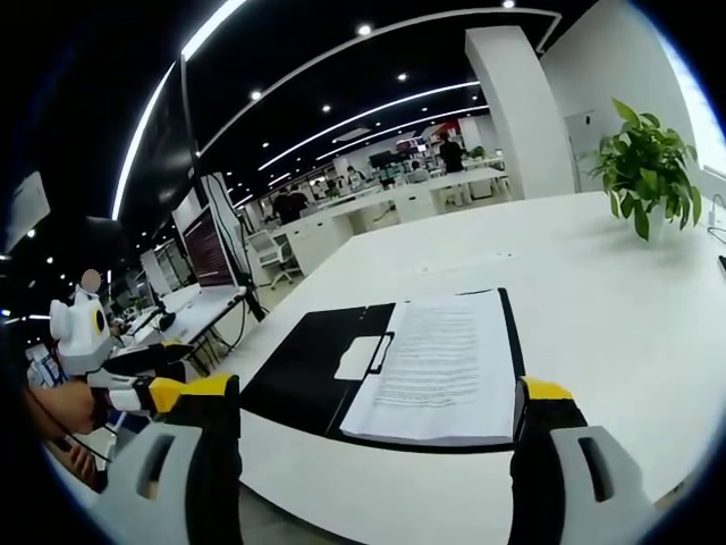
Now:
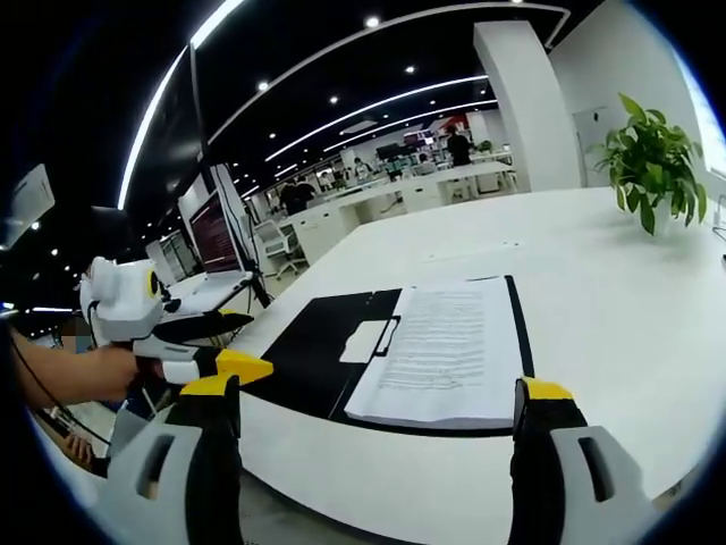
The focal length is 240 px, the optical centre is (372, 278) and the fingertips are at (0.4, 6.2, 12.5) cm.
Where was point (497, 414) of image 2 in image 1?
[491, 431]
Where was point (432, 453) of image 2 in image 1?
[428, 469]
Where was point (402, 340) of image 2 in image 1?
[395, 357]
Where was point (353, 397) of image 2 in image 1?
[348, 415]
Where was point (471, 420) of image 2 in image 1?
[465, 438]
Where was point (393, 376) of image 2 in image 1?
[387, 394]
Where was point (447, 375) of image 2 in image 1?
[441, 393]
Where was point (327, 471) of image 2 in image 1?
[324, 487]
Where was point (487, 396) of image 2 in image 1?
[480, 414]
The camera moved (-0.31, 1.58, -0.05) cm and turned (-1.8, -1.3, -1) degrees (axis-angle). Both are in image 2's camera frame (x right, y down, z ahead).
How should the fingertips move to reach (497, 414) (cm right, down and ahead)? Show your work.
In image 1: (491, 431)
Lens distortion: too large to triangulate
Depth by eye ~ 19.2 cm
Right of the camera ~ 12.8 cm
Down from the camera ~ 13.8 cm
From the fingertips = (right, down, depth) - fingertips = (12.8, 13.8, 19.2) - (0.4, 6.2, 12.5) = (12.4, 7.6, 6.7) cm
Between the fingers? no
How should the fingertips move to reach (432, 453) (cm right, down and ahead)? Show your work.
In image 1: (428, 469)
Lens distortion: too large to triangulate
Depth by eye ~ 19.4 cm
Right of the camera ~ 6.2 cm
Down from the camera ~ 18.0 cm
From the fingertips = (right, down, depth) - fingertips = (6.2, 18.0, 19.4) - (0.4, 6.2, 12.5) = (5.8, 11.8, 6.9) cm
Between the fingers? no
